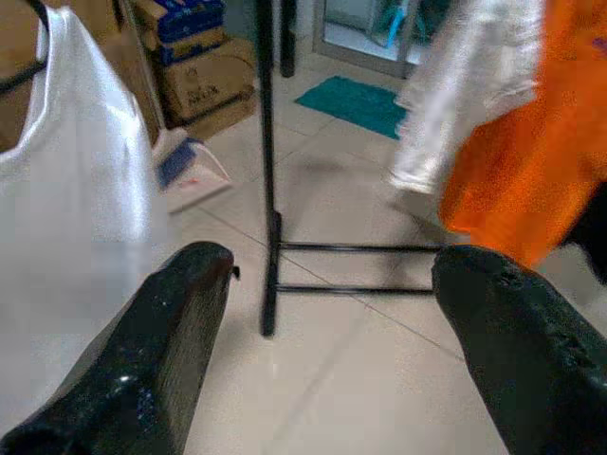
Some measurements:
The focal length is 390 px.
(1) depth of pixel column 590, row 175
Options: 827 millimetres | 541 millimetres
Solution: 541 millimetres
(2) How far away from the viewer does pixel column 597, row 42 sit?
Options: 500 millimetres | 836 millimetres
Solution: 500 millimetres
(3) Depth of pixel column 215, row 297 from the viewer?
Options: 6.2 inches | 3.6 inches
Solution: 3.6 inches
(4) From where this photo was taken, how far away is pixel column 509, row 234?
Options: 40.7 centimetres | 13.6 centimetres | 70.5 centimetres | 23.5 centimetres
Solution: 70.5 centimetres
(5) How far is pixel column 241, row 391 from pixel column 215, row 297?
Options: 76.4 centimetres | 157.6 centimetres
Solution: 76.4 centimetres
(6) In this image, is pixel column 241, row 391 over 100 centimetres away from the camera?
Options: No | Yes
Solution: No
